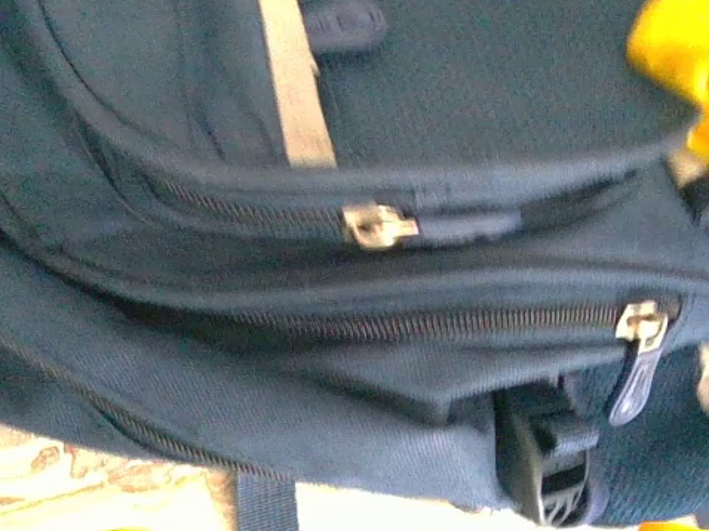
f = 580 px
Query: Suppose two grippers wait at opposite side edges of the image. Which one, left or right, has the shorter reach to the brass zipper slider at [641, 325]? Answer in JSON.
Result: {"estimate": "right"}
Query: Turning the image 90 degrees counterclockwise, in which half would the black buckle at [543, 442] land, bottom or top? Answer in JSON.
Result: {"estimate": "top"}
